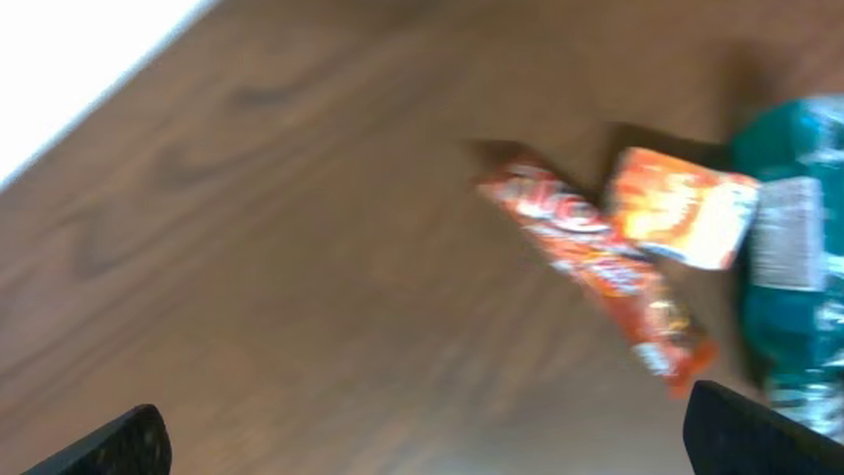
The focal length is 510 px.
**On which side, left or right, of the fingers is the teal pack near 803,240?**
right

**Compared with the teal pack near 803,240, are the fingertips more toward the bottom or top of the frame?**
bottom

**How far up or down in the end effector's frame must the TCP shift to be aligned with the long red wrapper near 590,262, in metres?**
down 0.061 metres

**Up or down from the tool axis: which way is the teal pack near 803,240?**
down

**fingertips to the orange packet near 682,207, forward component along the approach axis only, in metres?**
approx. 0.206 metres

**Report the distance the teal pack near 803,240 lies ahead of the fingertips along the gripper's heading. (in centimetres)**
approx. 16.6 centimetres

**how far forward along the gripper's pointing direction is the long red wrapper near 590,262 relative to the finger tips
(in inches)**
approx. 8.0 inches

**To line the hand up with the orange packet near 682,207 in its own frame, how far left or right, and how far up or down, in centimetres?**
right 15.4 centimetres and down 2.7 centimetres

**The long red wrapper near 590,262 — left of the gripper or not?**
no

